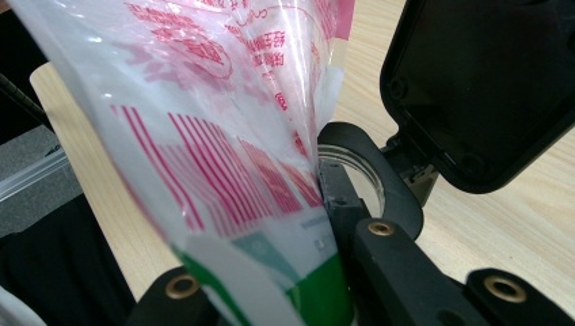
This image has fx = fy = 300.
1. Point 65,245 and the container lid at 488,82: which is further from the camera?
Point 65,245.
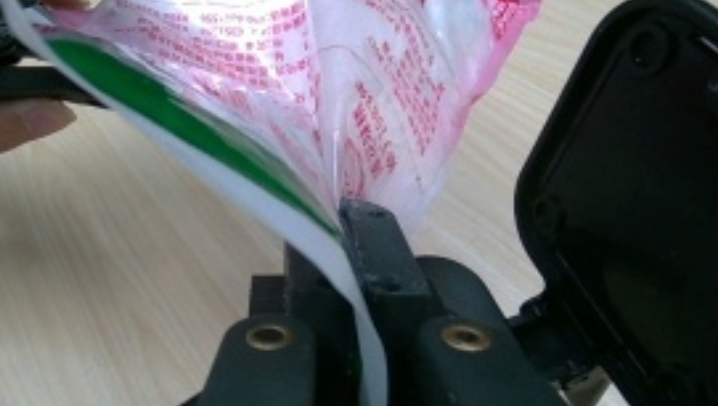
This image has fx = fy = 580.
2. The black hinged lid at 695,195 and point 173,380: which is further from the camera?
Point 173,380.
